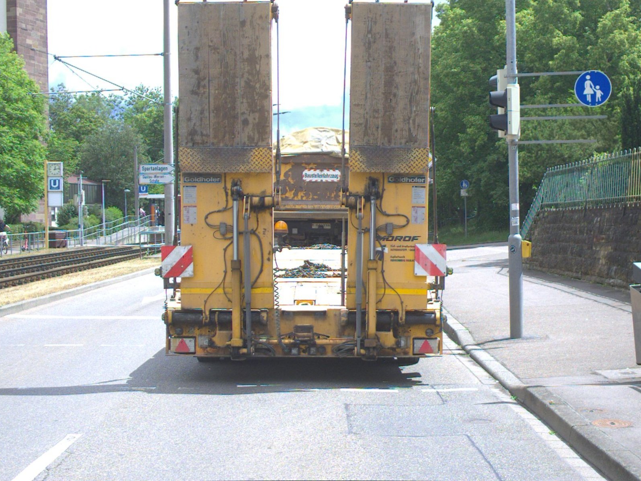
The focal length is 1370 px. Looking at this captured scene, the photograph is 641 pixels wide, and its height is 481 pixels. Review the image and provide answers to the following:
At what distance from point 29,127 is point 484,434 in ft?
212

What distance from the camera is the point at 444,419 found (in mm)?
10581

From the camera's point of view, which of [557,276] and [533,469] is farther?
[557,276]

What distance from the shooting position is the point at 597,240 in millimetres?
26987

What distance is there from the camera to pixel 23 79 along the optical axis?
73621mm

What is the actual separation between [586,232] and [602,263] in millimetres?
2281

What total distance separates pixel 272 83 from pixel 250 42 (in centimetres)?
40

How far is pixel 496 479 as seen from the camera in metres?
8.04

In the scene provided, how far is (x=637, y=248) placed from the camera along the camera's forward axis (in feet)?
77.0

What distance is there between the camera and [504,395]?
11.8m

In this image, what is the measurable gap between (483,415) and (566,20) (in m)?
47.8

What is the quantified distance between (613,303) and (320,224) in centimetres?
541

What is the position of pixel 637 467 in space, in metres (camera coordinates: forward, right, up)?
(7.78, 1.79, -1.28)

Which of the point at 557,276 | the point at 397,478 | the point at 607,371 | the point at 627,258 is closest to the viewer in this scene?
the point at 397,478

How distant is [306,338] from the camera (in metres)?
12.3

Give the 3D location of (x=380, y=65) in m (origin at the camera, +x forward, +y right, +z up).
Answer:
(11.88, 0.52, 1.50)

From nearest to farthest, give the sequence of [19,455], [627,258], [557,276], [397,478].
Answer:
[397,478]
[19,455]
[627,258]
[557,276]

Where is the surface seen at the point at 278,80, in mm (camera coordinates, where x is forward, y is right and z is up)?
(11847, -364, 1370)

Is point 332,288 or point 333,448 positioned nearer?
point 333,448

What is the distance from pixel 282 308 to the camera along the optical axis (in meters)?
12.1

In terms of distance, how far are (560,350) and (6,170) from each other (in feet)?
190

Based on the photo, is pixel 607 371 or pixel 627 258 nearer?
pixel 607 371

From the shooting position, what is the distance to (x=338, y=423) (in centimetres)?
1028
